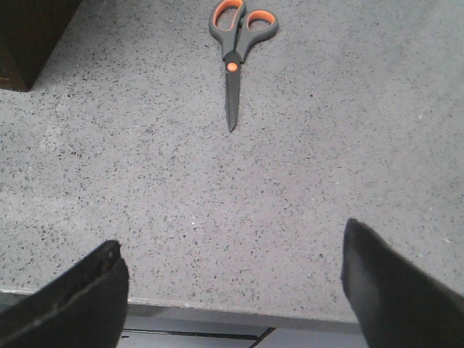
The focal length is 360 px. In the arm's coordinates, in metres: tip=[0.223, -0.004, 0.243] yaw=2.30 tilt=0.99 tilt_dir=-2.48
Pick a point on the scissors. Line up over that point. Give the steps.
Scissors: pixel (237, 39)
Spot straight below the gripper: (216, 344)
Offset right in the picture ≈ 0.018 m
Offset up in the picture ≈ 0.306 m
Picture right, in the arm's axes = (cos(yaw), sin(yaw)) = (cos(2.30), sin(2.30)) = (-0.666, 0.746)
Picture up, in the arm's axes = (-sin(yaw), cos(yaw)) = (-0.746, -0.666)
Move = offset right × picture right + offset up × picture up = 0.018 × (-0.666, 0.746) + 0.306 × (-0.746, -0.666) = (-0.240, -0.190) m
New position = tip + move = (0.223, -0.004) + (-0.240, -0.190) = (-0.017, -0.194) m
Length of the move = √((-0.240)² + (-0.190)²) = 0.306 m
Lined up to begin with (within 0.02 m)? 0.306 ≥ 0.02, so no
